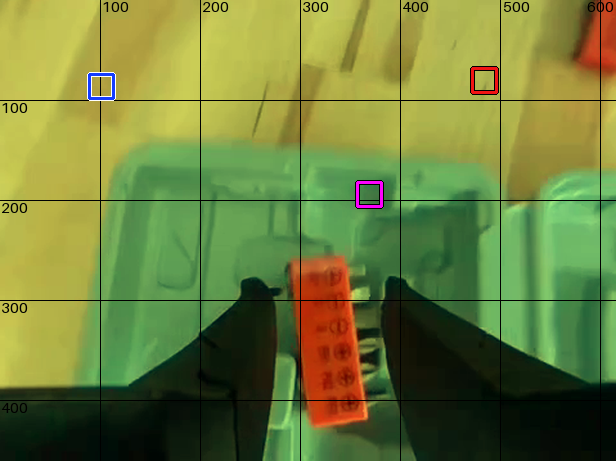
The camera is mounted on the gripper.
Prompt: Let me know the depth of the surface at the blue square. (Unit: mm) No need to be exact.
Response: 161mm

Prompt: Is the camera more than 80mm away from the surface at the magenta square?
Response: yes

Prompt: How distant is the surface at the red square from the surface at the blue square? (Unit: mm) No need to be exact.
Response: 150mm

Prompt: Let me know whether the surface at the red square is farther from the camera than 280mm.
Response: no

